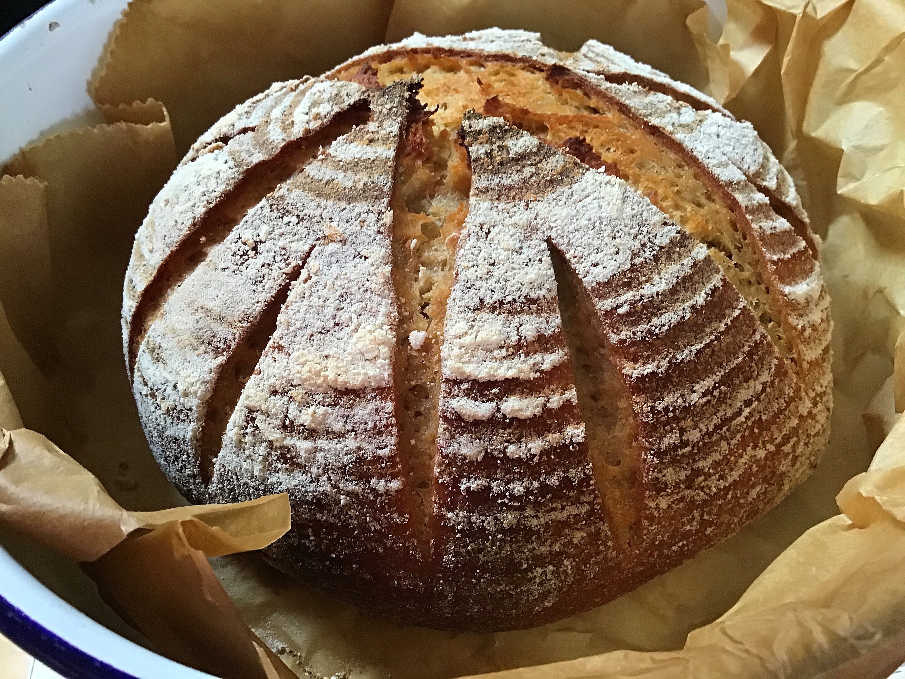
(1) Ignore everything else; how wide is the round bread loaf at pixel <480, 328> in mm? Just the number.
Solution: 220
(2) What's the range from the camera to the round bread loaf at pixel <480, 328> in mm? Just the number.
Solution: 364
